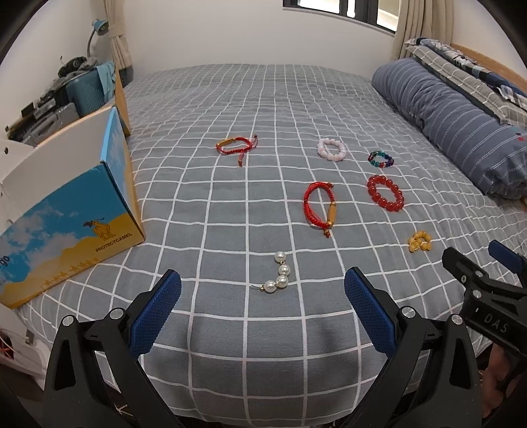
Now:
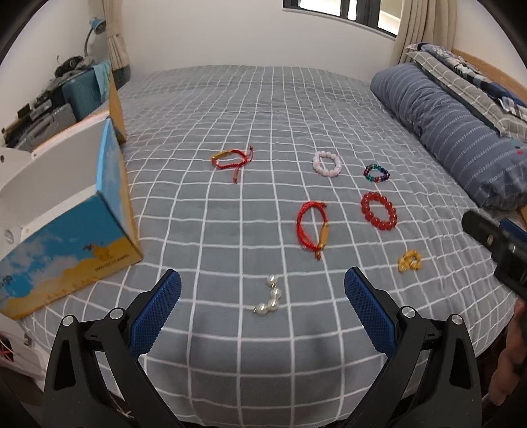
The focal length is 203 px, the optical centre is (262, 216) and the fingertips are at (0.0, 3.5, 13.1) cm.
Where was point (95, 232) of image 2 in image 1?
[96, 207]
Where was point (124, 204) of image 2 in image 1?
[128, 186]
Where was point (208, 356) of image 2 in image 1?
[211, 339]
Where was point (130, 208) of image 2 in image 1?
[134, 193]
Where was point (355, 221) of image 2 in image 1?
[362, 201]
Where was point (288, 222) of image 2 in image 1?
[295, 201]
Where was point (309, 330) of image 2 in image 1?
[321, 309]
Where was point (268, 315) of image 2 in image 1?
[277, 293]
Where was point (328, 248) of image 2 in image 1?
[337, 226]
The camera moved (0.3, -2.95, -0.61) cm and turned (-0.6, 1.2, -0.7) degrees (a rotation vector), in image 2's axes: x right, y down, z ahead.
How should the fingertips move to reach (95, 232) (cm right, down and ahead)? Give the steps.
Match in image 1: (96, 207)
Lens distortion: too large to triangulate
Depth by eye ≈ 15.2 cm
Right of the camera ≈ -16.8 cm
Down from the camera ≈ 1.7 cm
From the fingertips = (right, down, depth) − fingertips = (-16.8, 1.7, 15.2) − (0.0, 3.5, 13.1) = (-16.8, -1.8, 2.1) cm
Is that point where the fingertips would close? no
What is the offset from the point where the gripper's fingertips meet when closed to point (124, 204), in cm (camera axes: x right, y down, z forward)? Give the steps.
Match in image 1: (128, 186)
Lens distortion: too large to triangulate
Depth by eye ≈ 22.4 cm
Right of the camera ≈ -18.2 cm
Down from the camera ≈ -1.5 cm
From the fingertips = (right, down, depth) − fingertips = (-18.2, -1.5, 22.4) − (0.0, 3.5, 13.1) = (-18.2, -5.0, 9.3) cm
Is that point where the fingertips would close? no
